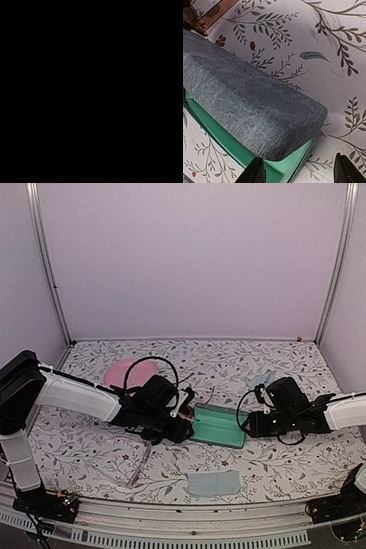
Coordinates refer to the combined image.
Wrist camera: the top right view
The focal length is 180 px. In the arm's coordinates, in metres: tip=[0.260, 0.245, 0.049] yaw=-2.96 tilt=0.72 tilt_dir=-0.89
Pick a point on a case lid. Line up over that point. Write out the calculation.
Case lid: at (233, 99)
Where the gripper would land: (320, 147)
Error right in the image ~ -0.011 m
Error up in the image ~ 0.037 m
Image right, in the arm's axes = (cos(yaw), sin(yaw)) = (cos(-2.96), sin(-2.96)) = (-0.984, -0.181)
Image up, in the arm's axes = (-sin(yaw), cos(yaw)) = (0.181, -0.984)
Move = error right * image right + error up * image up = -0.011 * (-0.984, -0.181) + 0.037 * (0.181, -0.984) = (0.018, -0.034) m
Target = tip + move = (0.260, 0.245) + (0.018, -0.034) = (0.278, 0.211) m
Length of the move = sqrt(0.018**2 + (-0.034)**2) = 0.038 m
Already lined up (within 0.02 m)? 0.038 >= 0.02, so no
